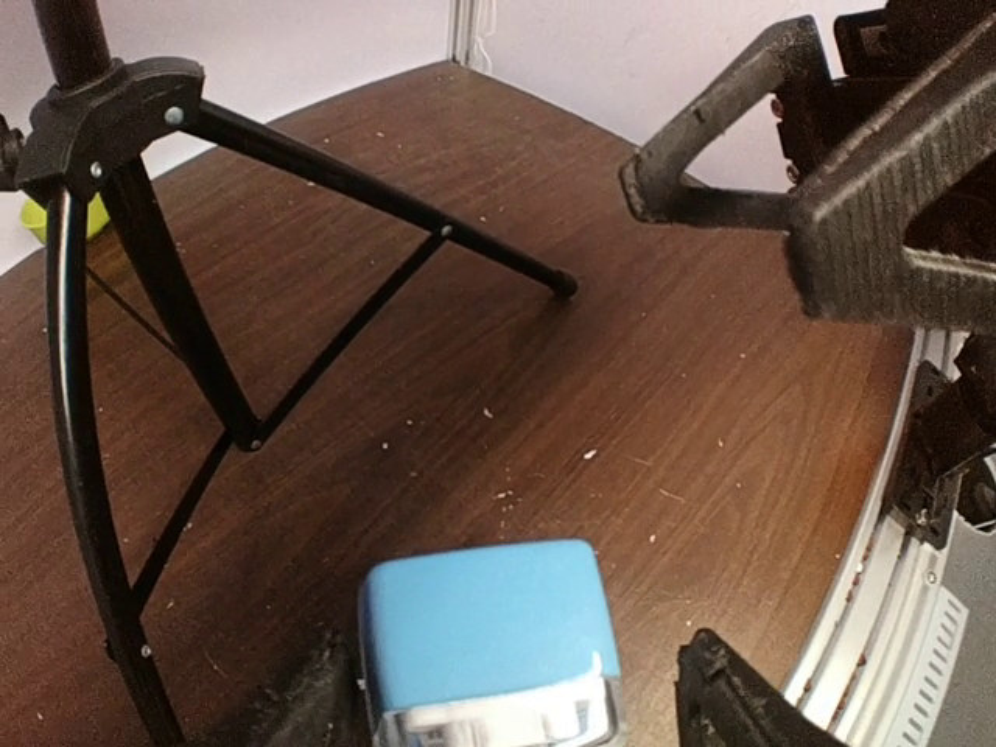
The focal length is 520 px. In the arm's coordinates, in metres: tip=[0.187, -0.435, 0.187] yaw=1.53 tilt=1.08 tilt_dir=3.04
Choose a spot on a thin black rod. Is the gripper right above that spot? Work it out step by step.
Thin black rod: pixel (67, 213)
Spot straight below the gripper: (517, 660)
Offset right in the picture: about -0.129 m
Offset up in the picture: about 0.085 m
Picture right, in the arm's axes = (cos(yaw), sin(yaw)) = (cos(1.53), sin(1.53)) = (0.041, 0.999)
Picture up, in the arm's axes = (-sin(yaw), cos(yaw)) = (-0.999, 0.041)
Move = offset right * picture right + offset up * picture up = -0.129 * (0.041, 0.999) + 0.085 * (-0.999, 0.041) = (-0.090, -0.125) m
Target = tip + move = (0.187, -0.435) + (-0.090, -0.125) = (0.097, -0.560) m
Distance to move = sqrt((-0.090)^2 + (-0.125)^2) = 0.154 m
Lined up (within 0.02 m)? 0.154 >= 0.02, so no
